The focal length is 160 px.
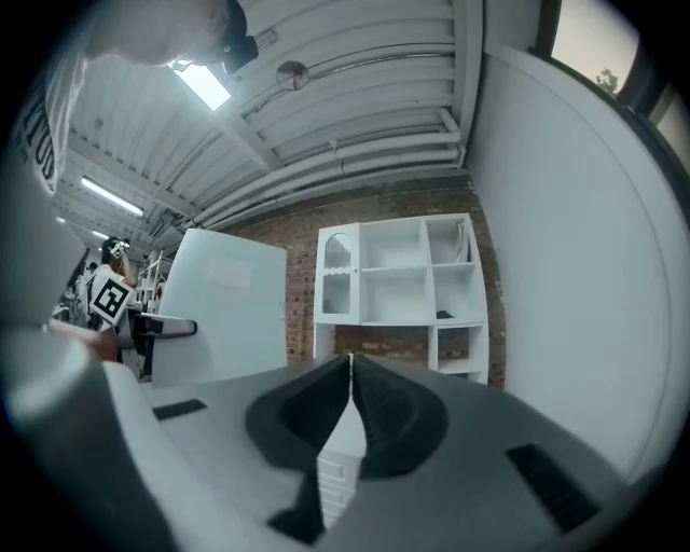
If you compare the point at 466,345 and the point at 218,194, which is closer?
the point at 466,345

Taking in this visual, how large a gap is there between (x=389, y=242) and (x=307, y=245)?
798 mm

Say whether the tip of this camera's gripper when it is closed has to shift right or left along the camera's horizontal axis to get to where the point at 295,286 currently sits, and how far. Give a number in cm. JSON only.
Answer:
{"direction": "left", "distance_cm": 48.4}

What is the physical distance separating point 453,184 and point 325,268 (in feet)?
4.625

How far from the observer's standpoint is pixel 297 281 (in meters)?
1.498

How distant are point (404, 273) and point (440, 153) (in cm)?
104.3

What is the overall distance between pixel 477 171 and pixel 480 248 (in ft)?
2.404

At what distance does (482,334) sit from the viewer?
2.251ft

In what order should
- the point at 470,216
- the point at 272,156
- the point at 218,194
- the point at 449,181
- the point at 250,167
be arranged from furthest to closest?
the point at 218,194
the point at 250,167
the point at 272,156
the point at 449,181
the point at 470,216

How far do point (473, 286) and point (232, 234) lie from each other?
285.7 centimetres

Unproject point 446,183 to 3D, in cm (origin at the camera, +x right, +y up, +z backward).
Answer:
(93.2, 85.4, -128.4)

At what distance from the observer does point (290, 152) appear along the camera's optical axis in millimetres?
1505

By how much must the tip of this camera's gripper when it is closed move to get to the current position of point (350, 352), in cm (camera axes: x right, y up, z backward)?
(2.9, -54.3, -106.9)

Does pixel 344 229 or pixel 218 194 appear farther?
pixel 218 194

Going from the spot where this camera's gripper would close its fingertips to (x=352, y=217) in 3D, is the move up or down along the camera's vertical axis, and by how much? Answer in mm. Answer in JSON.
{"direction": "up", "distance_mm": 593}

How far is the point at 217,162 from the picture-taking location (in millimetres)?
1453

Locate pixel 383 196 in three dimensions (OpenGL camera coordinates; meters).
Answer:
(0.335, 0.737, -1.445)

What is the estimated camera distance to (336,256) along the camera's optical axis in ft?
3.451

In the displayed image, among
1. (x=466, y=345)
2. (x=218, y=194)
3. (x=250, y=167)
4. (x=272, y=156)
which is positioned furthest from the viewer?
(x=218, y=194)

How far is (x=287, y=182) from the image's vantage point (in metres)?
1.472

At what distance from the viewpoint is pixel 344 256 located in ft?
3.384

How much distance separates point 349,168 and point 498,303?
5.280 feet

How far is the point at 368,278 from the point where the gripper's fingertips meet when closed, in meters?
1.039

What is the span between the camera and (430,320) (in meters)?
0.786

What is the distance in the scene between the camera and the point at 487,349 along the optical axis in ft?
2.113

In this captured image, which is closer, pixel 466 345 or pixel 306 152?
pixel 466 345

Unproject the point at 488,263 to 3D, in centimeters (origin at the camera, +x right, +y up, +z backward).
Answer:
(107.9, 8.1, -101.8)
